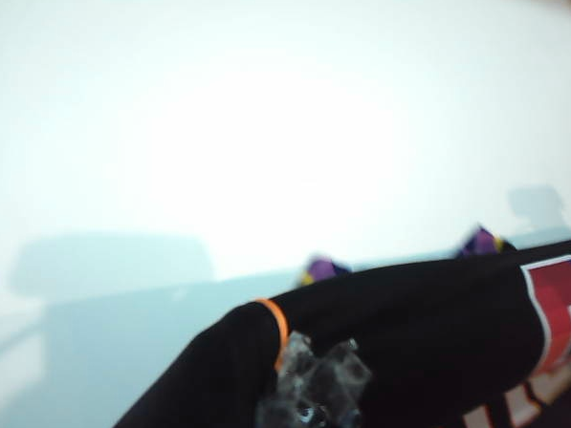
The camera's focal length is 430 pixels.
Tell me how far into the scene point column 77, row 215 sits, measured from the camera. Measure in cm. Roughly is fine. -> 21 centimetres
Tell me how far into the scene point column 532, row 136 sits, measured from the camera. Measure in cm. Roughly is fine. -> 46 centimetres
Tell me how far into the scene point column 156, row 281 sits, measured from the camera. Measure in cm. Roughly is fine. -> 22 centimetres
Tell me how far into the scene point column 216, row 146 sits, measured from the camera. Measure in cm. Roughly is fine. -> 26 centimetres
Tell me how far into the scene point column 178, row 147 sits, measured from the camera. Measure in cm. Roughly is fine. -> 25 centimetres
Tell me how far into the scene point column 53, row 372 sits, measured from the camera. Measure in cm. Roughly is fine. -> 19 centimetres
